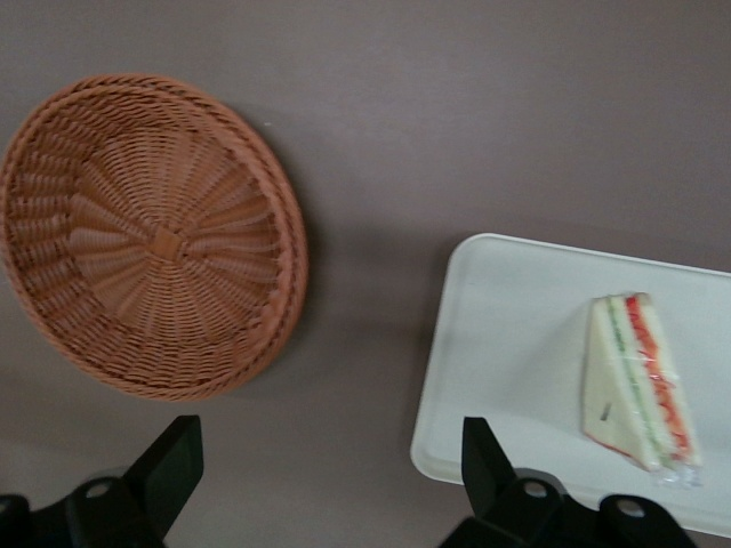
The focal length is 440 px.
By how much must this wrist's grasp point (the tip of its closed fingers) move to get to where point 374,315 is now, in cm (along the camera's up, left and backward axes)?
(1.7, -1.7, -27.6)

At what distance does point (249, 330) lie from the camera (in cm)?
43.5

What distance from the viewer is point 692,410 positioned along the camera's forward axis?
1.399 feet

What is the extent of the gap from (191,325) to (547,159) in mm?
375

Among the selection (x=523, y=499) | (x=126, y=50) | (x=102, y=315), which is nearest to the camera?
(x=523, y=499)

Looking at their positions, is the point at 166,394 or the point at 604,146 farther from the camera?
the point at 166,394

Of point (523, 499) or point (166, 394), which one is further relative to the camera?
point (166, 394)

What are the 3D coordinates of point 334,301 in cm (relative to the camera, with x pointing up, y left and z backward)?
(-2.2, 3.4, -44.0)

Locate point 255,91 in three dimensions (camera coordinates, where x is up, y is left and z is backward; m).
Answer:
(0.170, 0.102, -0.397)

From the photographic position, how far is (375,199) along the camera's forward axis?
410mm

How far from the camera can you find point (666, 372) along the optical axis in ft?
1.18

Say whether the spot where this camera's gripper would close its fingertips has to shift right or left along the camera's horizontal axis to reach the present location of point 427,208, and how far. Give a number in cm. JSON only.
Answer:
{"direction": "right", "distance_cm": 6.6}

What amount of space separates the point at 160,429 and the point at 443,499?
1.080ft

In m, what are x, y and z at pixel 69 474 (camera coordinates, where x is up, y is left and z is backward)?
(-0.237, 0.365, -0.536)

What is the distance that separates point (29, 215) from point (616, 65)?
0.54 metres

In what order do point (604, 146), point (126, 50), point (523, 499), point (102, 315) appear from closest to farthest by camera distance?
point (523, 499)
point (604, 146)
point (126, 50)
point (102, 315)

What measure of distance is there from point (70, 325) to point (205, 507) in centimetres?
26.3

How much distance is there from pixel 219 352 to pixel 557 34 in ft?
1.37

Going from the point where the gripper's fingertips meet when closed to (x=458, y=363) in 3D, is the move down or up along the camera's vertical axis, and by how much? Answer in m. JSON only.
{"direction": "down", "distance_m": 0.031}

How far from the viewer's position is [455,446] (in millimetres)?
464

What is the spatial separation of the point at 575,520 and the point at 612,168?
1.178ft

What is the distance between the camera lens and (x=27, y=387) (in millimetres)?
510

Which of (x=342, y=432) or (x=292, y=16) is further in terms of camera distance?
(x=342, y=432)

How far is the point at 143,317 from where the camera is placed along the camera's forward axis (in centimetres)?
45.4

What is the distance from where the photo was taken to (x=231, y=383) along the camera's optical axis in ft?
1.35

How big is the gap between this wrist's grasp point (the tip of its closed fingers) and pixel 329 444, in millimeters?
346

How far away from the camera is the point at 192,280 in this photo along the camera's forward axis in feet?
1.44
